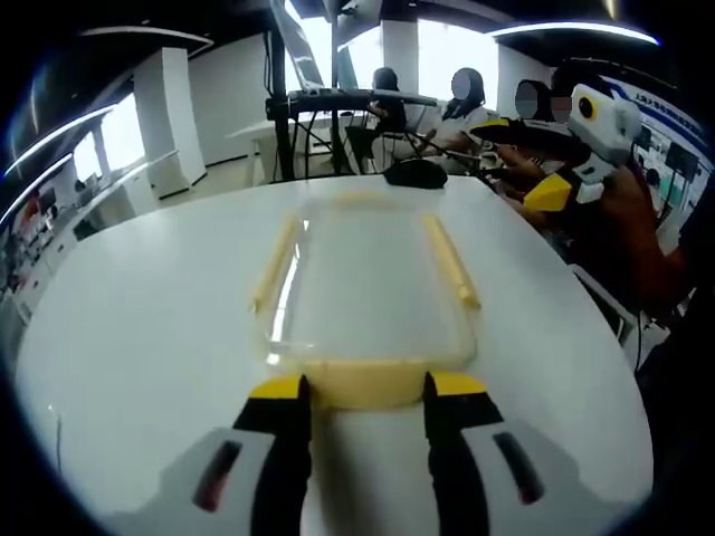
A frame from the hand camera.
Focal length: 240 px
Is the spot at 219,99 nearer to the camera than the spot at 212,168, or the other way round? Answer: The spot at 219,99 is the nearer one.
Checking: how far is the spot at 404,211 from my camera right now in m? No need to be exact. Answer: Roughly 0.3 meters.
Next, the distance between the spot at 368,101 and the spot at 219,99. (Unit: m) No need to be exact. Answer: 4.6 meters
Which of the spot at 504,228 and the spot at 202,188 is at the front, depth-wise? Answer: The nearer one is the spot at 504,228.
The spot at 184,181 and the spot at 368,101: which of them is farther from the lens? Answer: Looks like the spot at 184,181.
